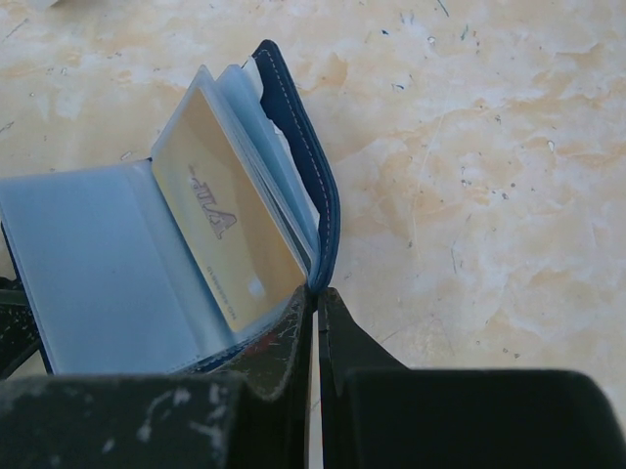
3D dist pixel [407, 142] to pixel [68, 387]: 0.199 m
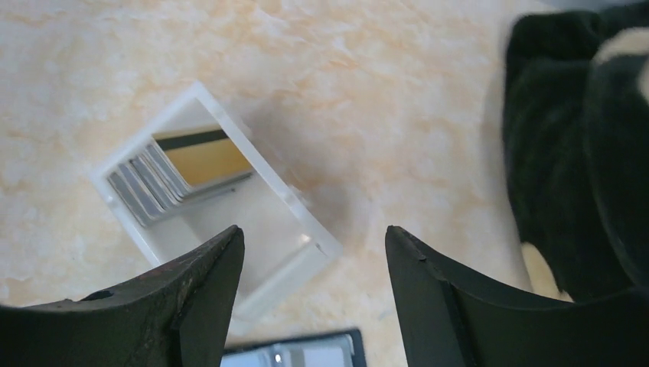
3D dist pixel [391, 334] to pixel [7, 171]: 0.440 m
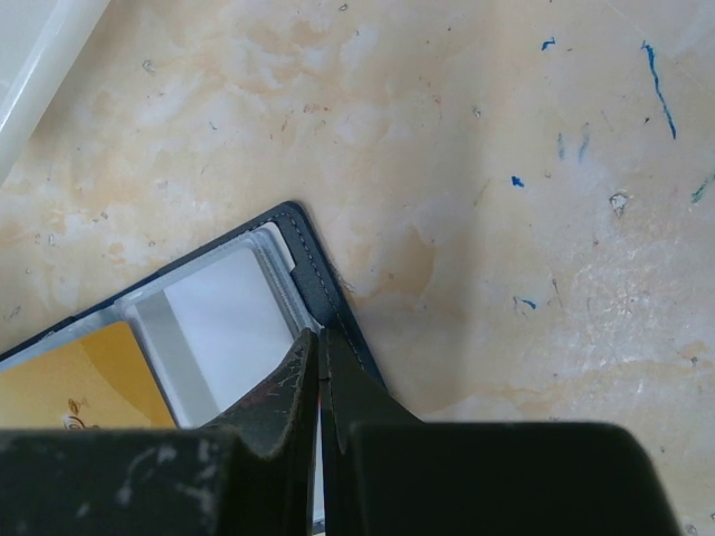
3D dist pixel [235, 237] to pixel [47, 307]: 0.093 m
